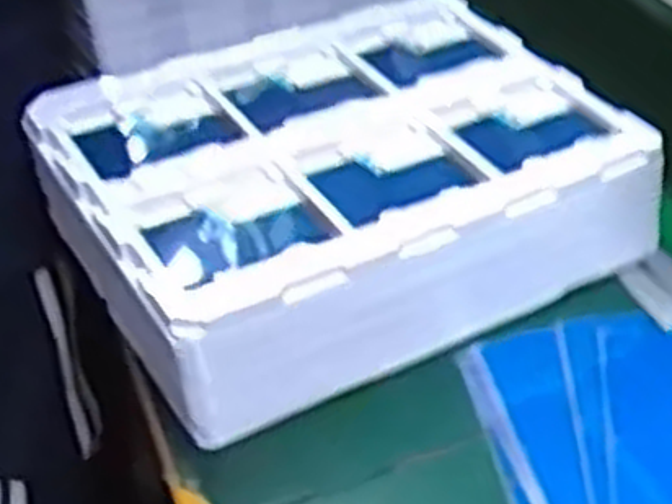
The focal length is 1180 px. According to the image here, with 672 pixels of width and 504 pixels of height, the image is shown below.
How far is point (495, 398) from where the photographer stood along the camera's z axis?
0.69 m

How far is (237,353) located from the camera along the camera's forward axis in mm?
656

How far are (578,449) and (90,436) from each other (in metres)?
0.59

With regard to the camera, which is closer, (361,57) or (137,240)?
(137,240)

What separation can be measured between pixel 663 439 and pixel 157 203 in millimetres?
330

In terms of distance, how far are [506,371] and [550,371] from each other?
0.03 meters

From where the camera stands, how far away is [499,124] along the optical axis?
2.520 feet

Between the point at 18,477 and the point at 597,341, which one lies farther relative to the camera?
the point at 18,477

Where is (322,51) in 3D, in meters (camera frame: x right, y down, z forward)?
(-0.008, -0.141, 0.851)

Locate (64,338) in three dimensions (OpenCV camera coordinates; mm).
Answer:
(-216, 71, 1038)

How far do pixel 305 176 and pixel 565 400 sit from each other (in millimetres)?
210

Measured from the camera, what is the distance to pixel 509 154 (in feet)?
2.44

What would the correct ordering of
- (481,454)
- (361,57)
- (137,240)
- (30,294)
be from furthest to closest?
(30,294), (361,57), (137,240), (481,454)

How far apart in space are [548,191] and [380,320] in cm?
12.7

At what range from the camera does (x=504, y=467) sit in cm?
63.5

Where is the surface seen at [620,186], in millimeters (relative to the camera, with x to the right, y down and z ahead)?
(175, -40, 715)

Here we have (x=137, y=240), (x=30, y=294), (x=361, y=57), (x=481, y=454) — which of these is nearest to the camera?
(x=481, y=454)

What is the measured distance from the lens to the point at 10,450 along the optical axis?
1.13m

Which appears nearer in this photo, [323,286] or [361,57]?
[323,286]

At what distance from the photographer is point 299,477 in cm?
65.6

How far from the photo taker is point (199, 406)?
0.67 metres

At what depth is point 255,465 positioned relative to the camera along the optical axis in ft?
2.21

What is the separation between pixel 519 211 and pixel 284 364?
162 millimetres
